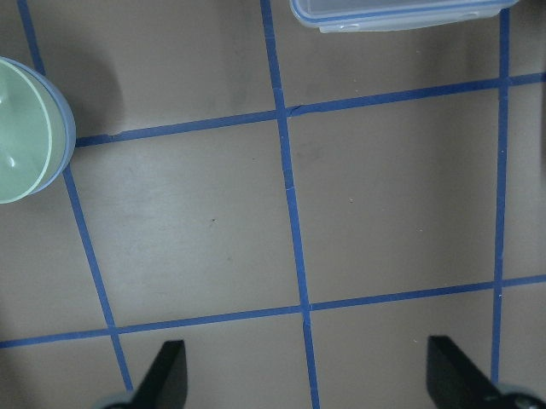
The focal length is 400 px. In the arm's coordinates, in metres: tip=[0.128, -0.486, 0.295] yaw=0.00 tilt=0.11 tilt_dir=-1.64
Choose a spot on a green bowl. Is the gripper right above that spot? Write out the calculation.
Green bowl: at (21, 127)
Where the gripper would land: (287, 198)
Error right in the image ≈ -0.281 m
Error up in the image ≈ 0.089 m
Image right, in the arm's axes = (cos(yaw), sin(yaw)) = (cos(0.00), sin(0.00)) = (1.000, 0.000)
Image up, in the arm's axes = (-sin(yaw), cos(yaw)) = (0.000, 1.000)
Move = error right × image right + error up × image up = -0.281 × (1.000, 0.000) + 0.089 × (0.000, 1.000) = (-0.281, 0.089) m
Target = tip + move = (0.128, -0.486) + (-0.281, 0.089) = (-0.153, -0.397) m
Distance to move = √((-0.281)² + 0.089²) = 0.295 m
Lined up (within 0.02 m)? 0.295 ≥ 0.02, so no
